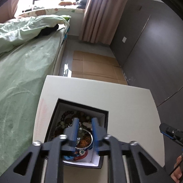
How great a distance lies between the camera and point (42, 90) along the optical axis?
21.4 cm

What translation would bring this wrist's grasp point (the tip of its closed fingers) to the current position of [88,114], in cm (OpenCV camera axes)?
(0.4, 0.4, 5.4)

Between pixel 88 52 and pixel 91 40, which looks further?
pixel 91 40

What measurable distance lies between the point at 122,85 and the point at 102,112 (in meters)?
0.18

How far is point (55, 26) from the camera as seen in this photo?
0.47 m

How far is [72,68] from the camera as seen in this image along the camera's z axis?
0.93 m

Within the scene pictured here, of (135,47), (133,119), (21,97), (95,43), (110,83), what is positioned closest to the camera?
(21,97)

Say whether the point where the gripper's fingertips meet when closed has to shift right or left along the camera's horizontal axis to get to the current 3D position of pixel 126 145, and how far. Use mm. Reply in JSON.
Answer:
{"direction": "right", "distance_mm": 42}

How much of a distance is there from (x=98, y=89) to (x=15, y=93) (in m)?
0.26

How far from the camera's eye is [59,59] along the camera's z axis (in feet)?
2.15

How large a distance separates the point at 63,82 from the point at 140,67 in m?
0.87

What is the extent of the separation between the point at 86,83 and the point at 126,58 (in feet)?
3.31

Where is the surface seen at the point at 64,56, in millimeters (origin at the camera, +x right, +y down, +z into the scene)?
(-349, -473, 1038)

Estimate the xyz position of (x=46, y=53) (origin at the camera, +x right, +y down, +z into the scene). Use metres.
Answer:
(-0.203, -0.180, 0.329)

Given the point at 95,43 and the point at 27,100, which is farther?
the point at 95,43

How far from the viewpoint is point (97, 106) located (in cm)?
23.4

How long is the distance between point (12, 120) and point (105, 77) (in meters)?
0.94

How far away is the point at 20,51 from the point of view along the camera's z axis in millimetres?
292

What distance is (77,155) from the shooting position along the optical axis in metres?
0.13

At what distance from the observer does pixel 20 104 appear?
17.4 centimetres

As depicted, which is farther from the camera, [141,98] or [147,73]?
[147,73]

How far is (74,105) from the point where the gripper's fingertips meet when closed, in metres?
0.05

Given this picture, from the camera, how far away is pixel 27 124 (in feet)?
0.51

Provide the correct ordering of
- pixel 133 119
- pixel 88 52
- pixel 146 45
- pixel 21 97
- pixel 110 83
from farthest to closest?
pixel 88 52
pixel 146 45
pixel 110 83
pixel 133 119
pixel 21 97

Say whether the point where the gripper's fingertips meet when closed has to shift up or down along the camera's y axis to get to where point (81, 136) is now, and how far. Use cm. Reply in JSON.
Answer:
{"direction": "down", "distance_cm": 4.5}

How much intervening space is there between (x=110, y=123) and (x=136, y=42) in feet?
3.45

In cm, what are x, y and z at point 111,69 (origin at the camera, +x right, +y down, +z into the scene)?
(25.6, -28.1, 109.3)
